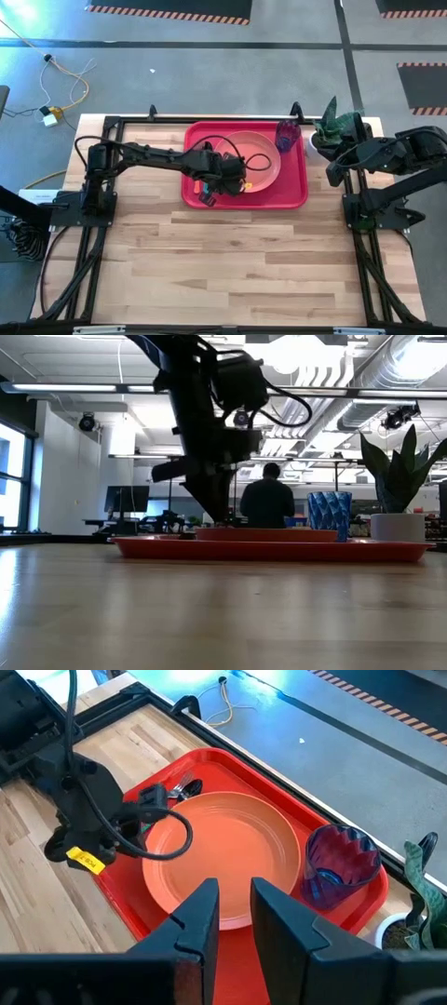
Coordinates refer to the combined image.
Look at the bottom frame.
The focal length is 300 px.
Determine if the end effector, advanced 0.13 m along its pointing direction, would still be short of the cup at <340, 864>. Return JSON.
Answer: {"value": true}
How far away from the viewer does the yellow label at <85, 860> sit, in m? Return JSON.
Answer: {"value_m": 0.339}
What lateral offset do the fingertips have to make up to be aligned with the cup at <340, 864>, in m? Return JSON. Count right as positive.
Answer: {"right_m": 0.178}
